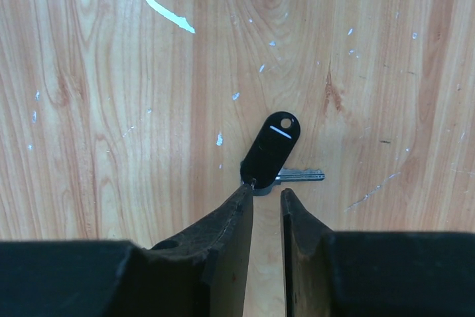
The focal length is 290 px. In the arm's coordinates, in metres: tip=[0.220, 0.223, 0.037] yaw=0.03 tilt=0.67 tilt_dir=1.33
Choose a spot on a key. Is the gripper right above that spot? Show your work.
Key: pixel (288, 175)
Where the gripper would land: (260, 180)
Error right in the image ≈ 0.018 m
Error up in the image ≈ 0.001 m
Image right, in the arm's axes = (cos(yaw), sin(yaw)) = (cos(0.03), sin(0.03)) = (1.000, 0.030)
Image up, in the arm's axes = (-sin(yaw), cos(yaw)) = (-0.030, 1.000)
Move = error right · image right + error up · image up = 0.018 · (1.000, 0.030) + 0.001 · (-0.030, 1.000) = (0.018, 0.002) m
New position = tip + move = (0.220, 0.223) + (0.018, 0.002) = (0.238, 0.225) m
Distance to move = √(0.018² + 0.002²) = 0.018 m
Lined up (within 0.02 m)? 0.018 < 0.02, so yes
